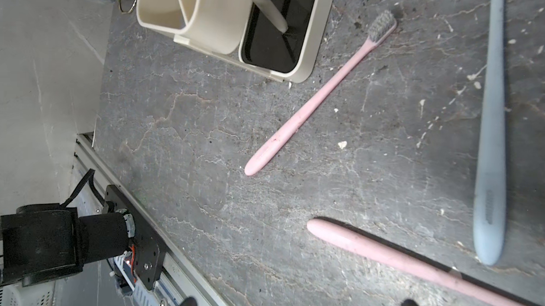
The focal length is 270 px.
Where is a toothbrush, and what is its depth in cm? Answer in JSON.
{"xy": [384, 24], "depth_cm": 18.6}
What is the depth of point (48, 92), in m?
0.533
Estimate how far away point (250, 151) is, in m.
0.280
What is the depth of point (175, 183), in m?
0.360
